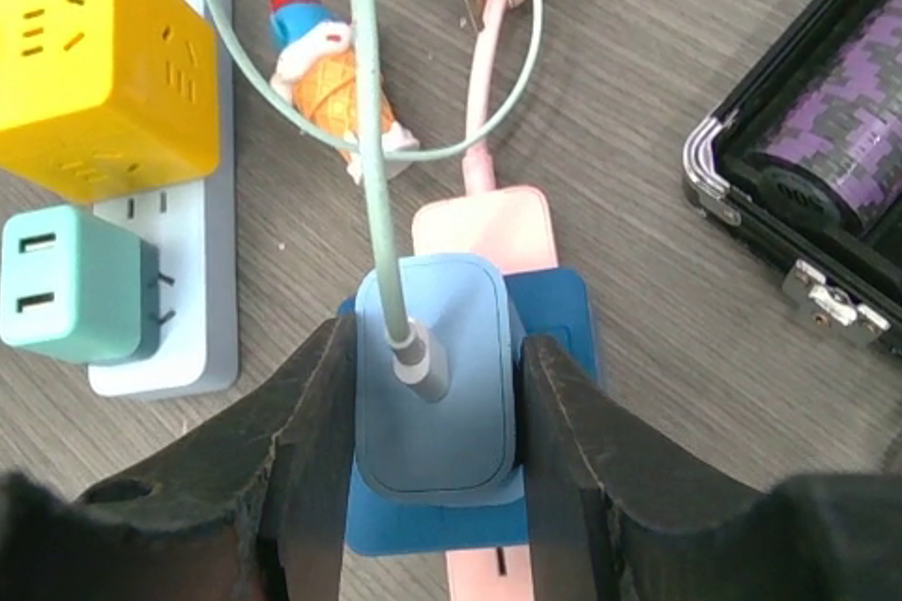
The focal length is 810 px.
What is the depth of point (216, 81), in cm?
28.3
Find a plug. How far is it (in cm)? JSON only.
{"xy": [81, 274], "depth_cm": 23.0}
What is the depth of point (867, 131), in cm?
21.4
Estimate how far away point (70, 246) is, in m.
0.230
